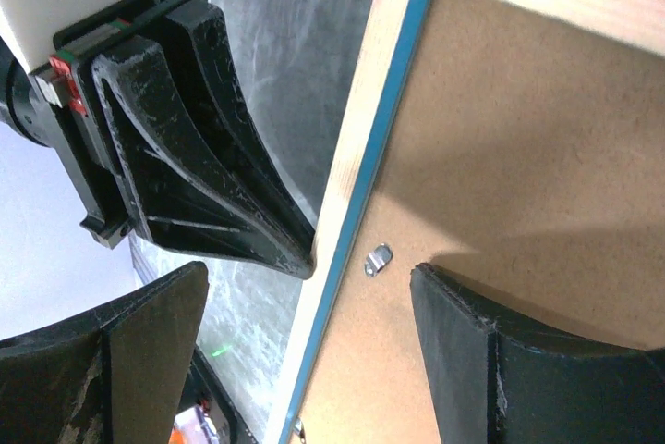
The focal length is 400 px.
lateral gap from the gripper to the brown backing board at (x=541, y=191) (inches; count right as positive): 2.6
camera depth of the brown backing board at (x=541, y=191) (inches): 4.4
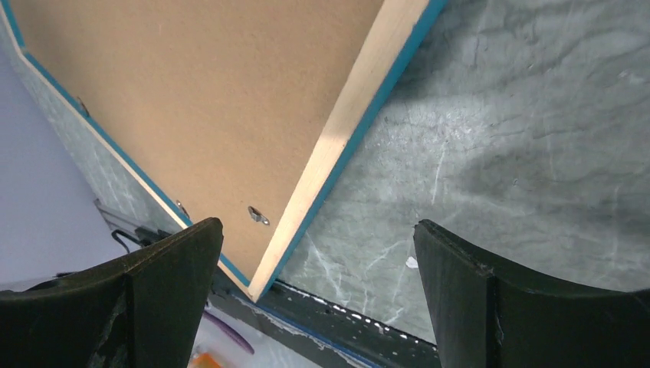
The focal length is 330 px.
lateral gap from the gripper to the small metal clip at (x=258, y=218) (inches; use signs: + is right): -2.1
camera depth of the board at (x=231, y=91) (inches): 8.2
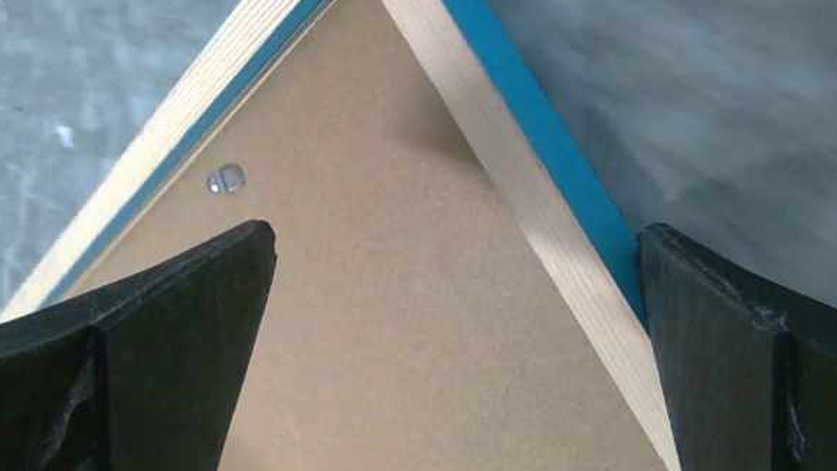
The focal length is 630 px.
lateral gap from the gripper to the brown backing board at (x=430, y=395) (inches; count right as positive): -0.4
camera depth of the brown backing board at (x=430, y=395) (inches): 7.8
